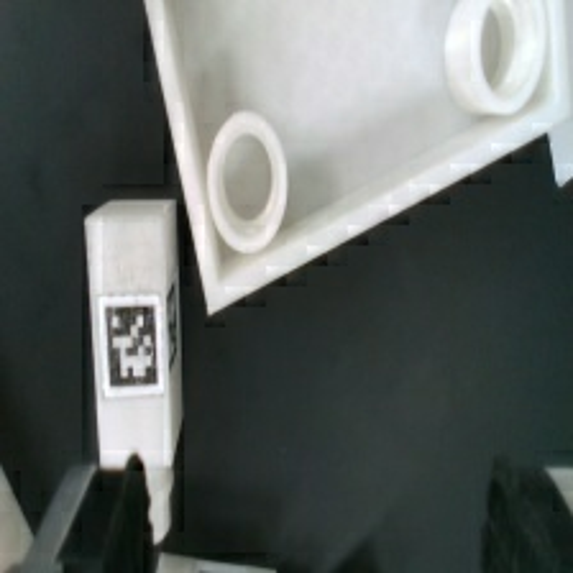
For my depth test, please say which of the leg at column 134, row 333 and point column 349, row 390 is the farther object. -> point column 349, row 390
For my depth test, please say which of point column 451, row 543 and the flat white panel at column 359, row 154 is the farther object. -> point column 451, row 543
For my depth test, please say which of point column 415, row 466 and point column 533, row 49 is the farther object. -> point column 415, row 466
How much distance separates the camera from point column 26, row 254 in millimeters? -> 187 millimetres
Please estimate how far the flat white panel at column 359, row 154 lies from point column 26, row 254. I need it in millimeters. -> 158 millimetres
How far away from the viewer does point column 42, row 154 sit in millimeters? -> 182 millimetres
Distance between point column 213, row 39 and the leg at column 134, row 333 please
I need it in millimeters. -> 81 millimetres
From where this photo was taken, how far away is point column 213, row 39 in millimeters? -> 182 millimetres
